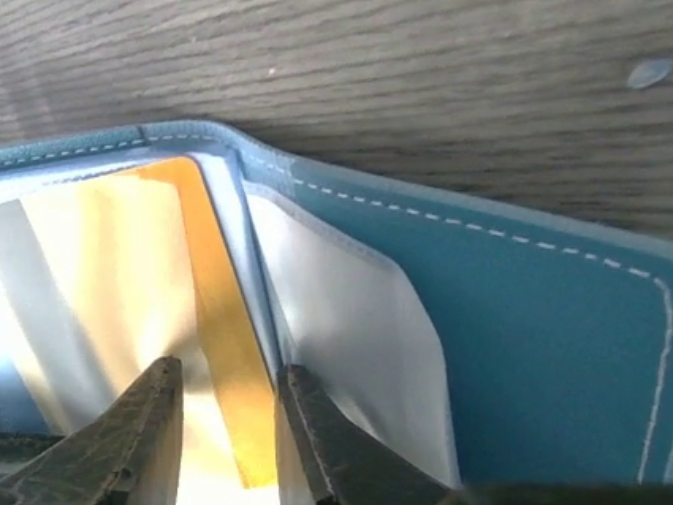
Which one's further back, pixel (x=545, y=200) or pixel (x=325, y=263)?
Pixel (x=325, y=263)
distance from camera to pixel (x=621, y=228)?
3.6 in
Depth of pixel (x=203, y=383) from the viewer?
5.7 in
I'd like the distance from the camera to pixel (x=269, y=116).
4.7 in
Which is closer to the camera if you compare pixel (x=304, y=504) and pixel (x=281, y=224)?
Pixel (x=304, y=504)
